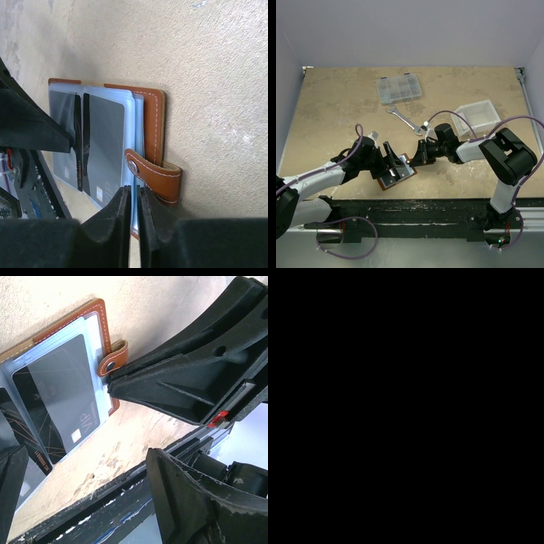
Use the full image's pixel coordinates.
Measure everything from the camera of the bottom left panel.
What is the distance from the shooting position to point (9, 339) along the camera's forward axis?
0.12 m

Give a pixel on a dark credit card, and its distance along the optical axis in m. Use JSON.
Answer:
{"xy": [61, 396], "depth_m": 0.156}

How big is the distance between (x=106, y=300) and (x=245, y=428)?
2.232 feet

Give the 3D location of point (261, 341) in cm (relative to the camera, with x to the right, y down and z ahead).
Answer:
(8.1, -4.4, 16.8)

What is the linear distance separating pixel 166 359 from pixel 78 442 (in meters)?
0.09

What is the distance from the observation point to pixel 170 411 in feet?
0.66

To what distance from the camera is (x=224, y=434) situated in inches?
28.32

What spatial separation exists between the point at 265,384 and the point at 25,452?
0.17 m

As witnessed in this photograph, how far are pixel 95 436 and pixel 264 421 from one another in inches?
24.47

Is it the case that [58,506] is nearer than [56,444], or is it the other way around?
[56,444]

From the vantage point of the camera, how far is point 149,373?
17.8cm

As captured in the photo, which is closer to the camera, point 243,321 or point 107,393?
point 243,321

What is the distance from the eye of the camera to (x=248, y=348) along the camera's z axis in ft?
0.57

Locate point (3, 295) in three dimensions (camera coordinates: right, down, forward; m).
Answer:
(-0.065, -0.057, 0.111)

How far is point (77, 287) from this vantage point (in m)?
0.14

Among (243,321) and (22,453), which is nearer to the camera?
(22,453)

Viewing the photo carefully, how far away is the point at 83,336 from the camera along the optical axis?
153 millimetres

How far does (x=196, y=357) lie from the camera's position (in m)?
0.17
